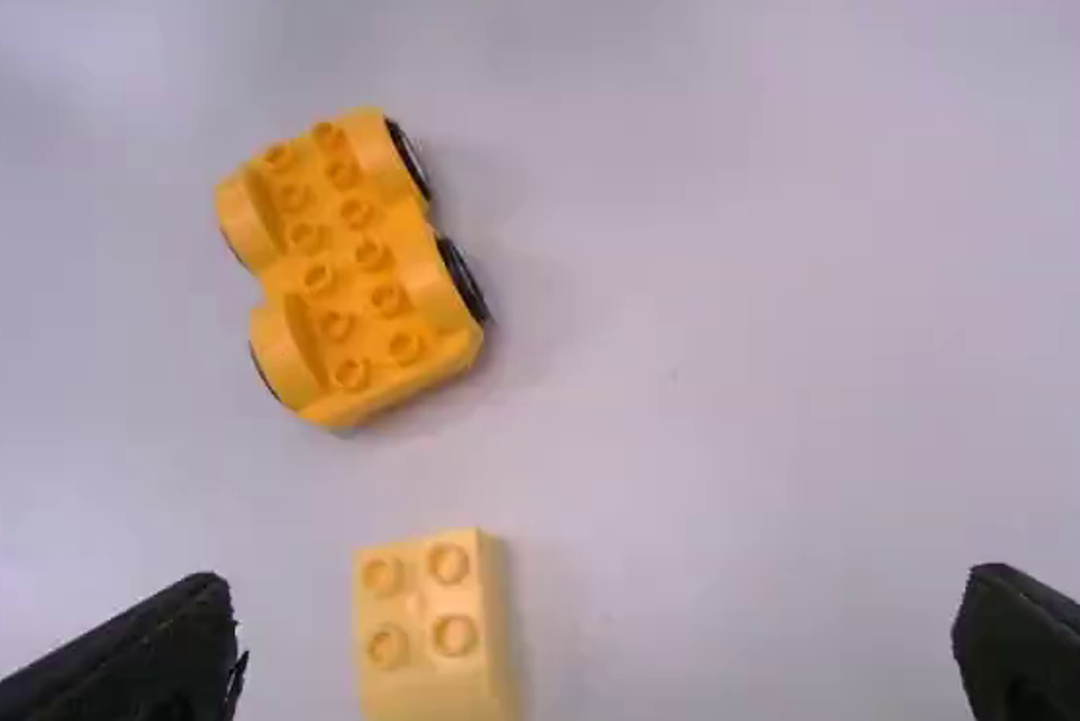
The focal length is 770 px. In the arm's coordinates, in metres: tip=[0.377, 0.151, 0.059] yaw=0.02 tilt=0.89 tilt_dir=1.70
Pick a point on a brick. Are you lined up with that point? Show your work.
Brick: pixel (436, 640)
Where the gripper would land if lowered straight down: (656, 645)
Gap right in the image ≈ -0.047 m
Gap up in the image ≈ 0.000 m
Image right, in the arm's axes = (cos(yaw), sin(yaw)) = (cos(0.02), sin(0.02)) = (1.000, 0.020)
Image up, in the arm's axes = (-sin(yaw), cos(yaw)) = (-0.020, 1.000)
Move = gap right * image right + gap up * image up = -0.047 * (1.000, 0.020) + 0.000 * (-0.020, 1.000) = (-0.047, -0.001) m
Goal = tip + move = (0.377, 0.151) + (-0.047, -0.001) = (0.330, 0.150) m
Distance to move = sqrt((-0.047)^2 + (-0.001)^2) = 0.047 m
Lined up (within 0.02 m)? 0.047 >= 0.02, so no
